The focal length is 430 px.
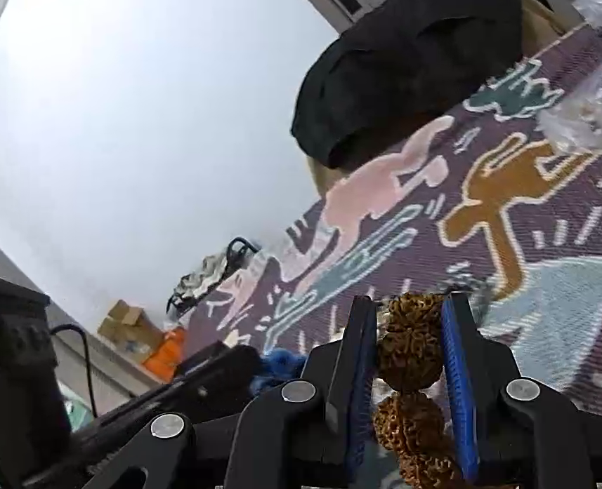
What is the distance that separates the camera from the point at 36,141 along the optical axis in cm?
205.2

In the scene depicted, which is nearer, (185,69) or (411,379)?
(411,379)

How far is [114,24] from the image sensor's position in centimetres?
166.9

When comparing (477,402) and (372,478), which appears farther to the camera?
(372,478)

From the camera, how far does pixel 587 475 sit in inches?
1.98

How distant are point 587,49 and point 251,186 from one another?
1.764 meters

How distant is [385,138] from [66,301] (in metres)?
2.811

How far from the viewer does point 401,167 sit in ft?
1.680

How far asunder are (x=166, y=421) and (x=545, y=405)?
7.3 centimetres

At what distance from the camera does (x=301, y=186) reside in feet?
6.522

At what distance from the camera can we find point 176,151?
1983 millimetres

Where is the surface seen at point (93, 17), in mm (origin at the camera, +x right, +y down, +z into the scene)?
(-1036, -985, 1651)

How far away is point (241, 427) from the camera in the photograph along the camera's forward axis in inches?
2.96

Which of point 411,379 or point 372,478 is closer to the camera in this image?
point 411,379

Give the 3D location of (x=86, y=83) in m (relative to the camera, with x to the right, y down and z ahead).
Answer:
(-1.103, -0.733, 1.844)

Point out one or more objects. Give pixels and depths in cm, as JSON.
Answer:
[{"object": "brown beads", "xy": [408, 344], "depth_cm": 11.8}]

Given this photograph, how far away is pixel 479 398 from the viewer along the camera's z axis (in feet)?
0.247

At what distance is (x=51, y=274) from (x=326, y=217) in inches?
107.12
